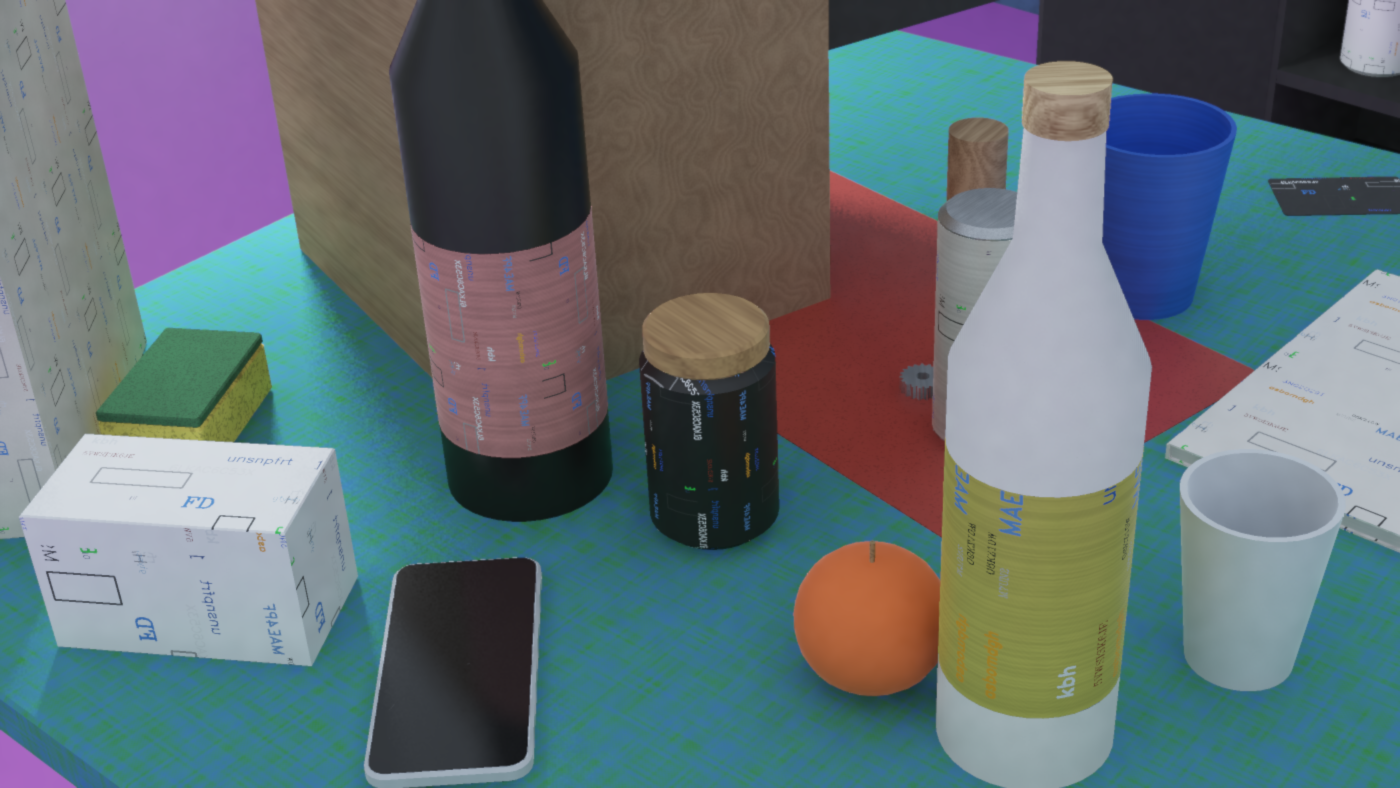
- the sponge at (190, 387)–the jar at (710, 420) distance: 310 mm.
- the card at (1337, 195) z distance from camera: 1204 mm.
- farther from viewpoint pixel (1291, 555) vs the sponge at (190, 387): The sponge at (190, 387).
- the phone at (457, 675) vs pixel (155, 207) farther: Pixel (155, 207).
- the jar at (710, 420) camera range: 863 mm.
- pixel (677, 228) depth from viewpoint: 1029 mm.
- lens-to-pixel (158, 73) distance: 3900 mm.
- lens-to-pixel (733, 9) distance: 985 mm.
